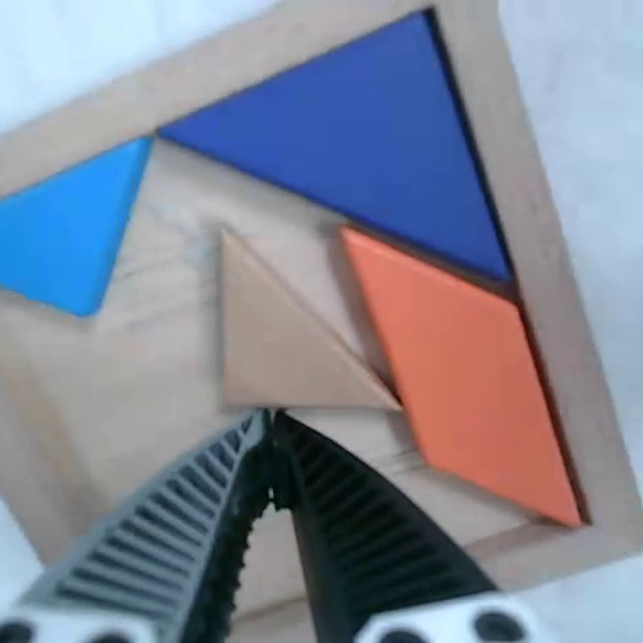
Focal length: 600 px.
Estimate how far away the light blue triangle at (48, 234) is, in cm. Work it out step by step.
Real size ≈ 2.4 cm
Endpoints: (28, 188), (85, 315)
Size in the image = √((85 − 28)² + (315 − 188)²) = 139 px
Distance = focal length × real size / size in the image = 600 × 2.4 / 139 = 10.4 cm
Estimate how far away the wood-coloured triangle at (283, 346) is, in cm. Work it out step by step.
Real size ≈ 2.5 cm
Endpoints: (227, 402), (317, 314)
Size in the image = √((317 − 227)² + (402 − 314)²) = 126 px
Distance = focal length × real size / size in the image = 600 × 2.5 / 126 = 11.9 cm
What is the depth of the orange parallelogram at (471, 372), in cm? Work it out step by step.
Real size ≈ 2.5 cm
Endpoints: (401, 399), (532, 351)
Size in the image = √((532 − 401)² + (399 − 351)²) = 140 px
Distance = focal length × real size / size in the image = 600 × 2.5 / 140 = 10.7 cm
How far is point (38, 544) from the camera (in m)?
0.122
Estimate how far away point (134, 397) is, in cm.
12.0
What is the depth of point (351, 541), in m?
0.091
